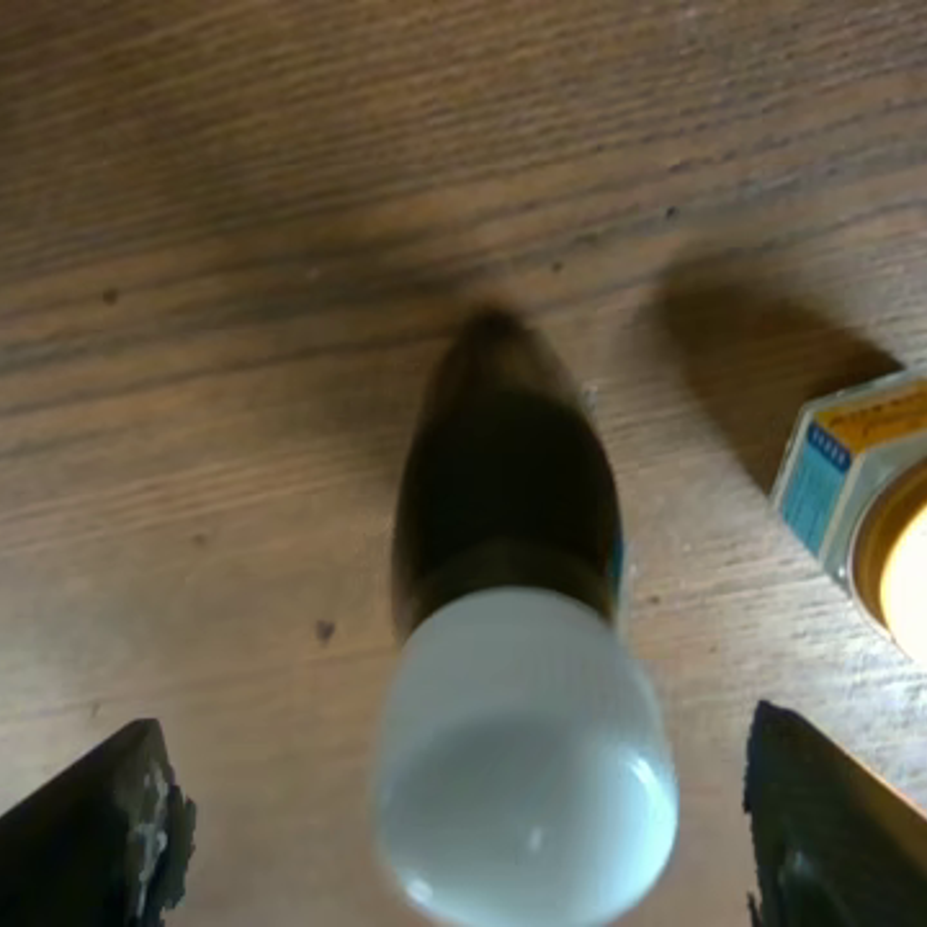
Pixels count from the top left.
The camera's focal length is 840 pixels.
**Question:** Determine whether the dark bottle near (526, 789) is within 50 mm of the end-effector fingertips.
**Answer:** yes

